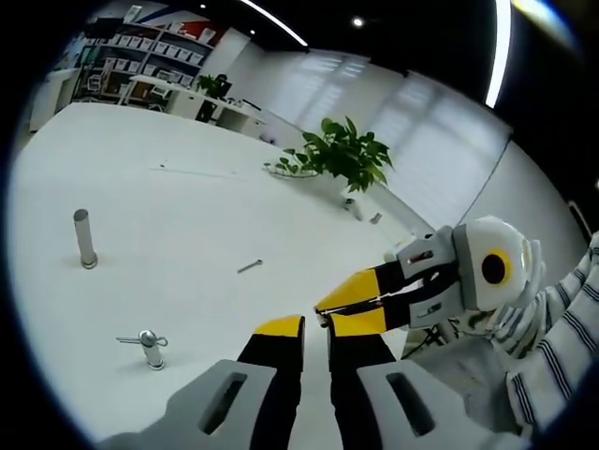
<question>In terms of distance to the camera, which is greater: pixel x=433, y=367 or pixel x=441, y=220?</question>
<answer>Pixel x=441, y=220 is farther.</answer>
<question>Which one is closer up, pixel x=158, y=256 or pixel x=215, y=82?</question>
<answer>Pretty sure it's pixel x=158, y=256.</answer>
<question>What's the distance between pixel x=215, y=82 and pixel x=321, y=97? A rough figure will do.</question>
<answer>They're about 1.8 m apart.</answer>
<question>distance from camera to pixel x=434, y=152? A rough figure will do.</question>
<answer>2.0 m.</answer>
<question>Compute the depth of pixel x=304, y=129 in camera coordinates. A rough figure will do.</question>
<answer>3.0 m.</answer>
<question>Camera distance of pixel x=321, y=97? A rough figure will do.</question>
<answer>2.8 m, roughly.</answer>
